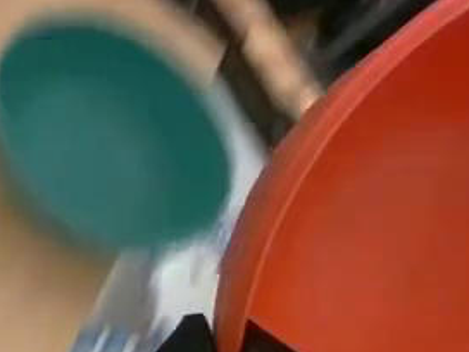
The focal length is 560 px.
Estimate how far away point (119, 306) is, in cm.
50.8
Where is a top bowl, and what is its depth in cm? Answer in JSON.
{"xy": [106, 135], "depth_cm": 37.6}
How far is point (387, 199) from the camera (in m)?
0.125
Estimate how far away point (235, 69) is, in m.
0.751
